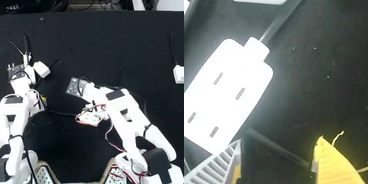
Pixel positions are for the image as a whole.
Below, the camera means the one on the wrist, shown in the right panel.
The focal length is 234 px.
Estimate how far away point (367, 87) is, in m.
0.14
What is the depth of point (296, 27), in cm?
12.8
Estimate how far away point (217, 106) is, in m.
0.11
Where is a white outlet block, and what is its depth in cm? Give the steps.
Position in the image: (219, 109)
Endpoints: (191, 140), (259, 41)
Size in the image = √((259 − 191)² + (140 − 41)²) = 120 px
True size ≈ 5.8 cm
Depth = focal length × true size ÷ size in the image = 234 × 5.8 ÷ 120 = 11.3 cm
